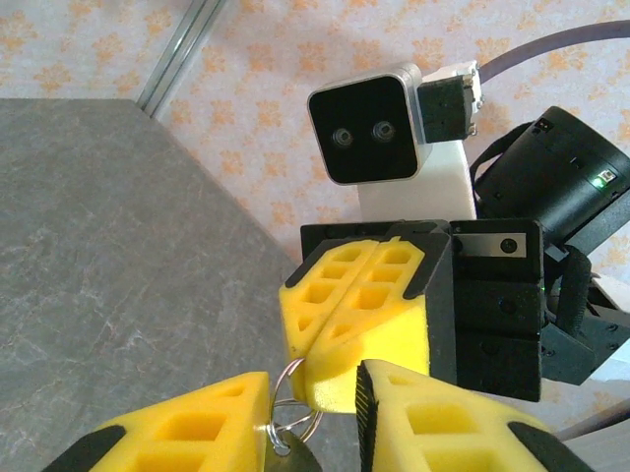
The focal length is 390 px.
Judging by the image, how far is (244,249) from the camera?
656mm

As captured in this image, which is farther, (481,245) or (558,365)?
(558,365)

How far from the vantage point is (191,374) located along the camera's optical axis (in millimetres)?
434

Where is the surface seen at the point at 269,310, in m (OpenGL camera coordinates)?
(-0.063, -0.112, -0.594)

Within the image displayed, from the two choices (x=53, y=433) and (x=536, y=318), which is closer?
(x=536, y=318)

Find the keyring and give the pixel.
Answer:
(292, 390)

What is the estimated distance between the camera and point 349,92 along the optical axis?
146 mm

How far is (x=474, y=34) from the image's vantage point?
566 millimetres

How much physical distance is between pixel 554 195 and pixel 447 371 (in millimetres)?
121

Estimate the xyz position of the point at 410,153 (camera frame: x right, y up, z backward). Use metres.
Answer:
(0.039, 0.032, -0.149)

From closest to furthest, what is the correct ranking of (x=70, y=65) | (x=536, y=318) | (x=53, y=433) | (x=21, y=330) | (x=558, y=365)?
(x=536, y=318), (x=558, y=365), (x=53, y=433), (x=21, y=330), (x=70, y=65)

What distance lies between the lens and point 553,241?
0.206m

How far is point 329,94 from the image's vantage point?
150 mm

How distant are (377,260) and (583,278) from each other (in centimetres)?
14.6

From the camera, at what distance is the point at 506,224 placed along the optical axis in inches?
5.85

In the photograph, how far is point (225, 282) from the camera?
1.870ft

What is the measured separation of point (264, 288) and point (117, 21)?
18.16 inches

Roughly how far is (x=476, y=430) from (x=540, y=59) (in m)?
0.641
